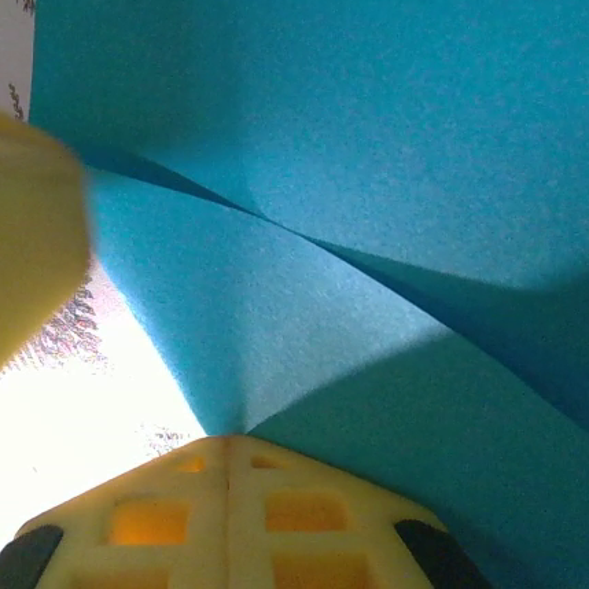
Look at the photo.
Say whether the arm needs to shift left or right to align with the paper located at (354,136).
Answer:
Right.
